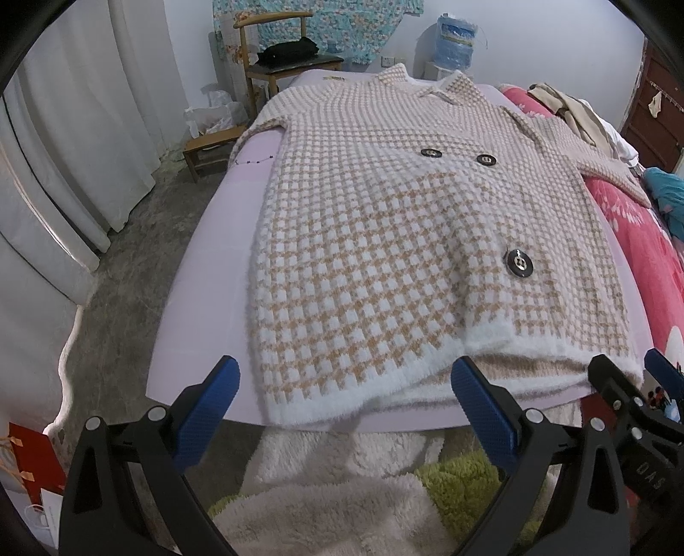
- Any idea how far the lilac board at 205,274 is from the tan-and-white checked knit coat at 406,240? No need to be exact.
- about 0.18 metres
- Please report the distance between the lens and the tan-and-white checked knit coat at 406,240. No need to be exact.
- about 0.20 metres
- Work out how far the lilac board at 205,274 is from the camera's viewpoint. No need to be exact.
- about 0.22 metres
- Verify: pixel 449,294 has smaller depth from the camera than pixel 172,228. (Y/N)
- Y
- At what distance from the camera does the wooden chair at 273,70 appear? No need to be exact.
- about 0.83 metres
- Let me check the distance from the wooden chair at 273,70 to the fluffy white-and-green fabric at 342,483. No need to be exact.
- about 1.31 metres
- Depth of the fluffy white-and-green fabric at 342,483 from the viewer? No need to be exact.
- about 0.15 metres
- Taking depth into account, what's the distance between pixel 188,322 and pixel 240,90? No need to be exact.
- about 1.78 metres
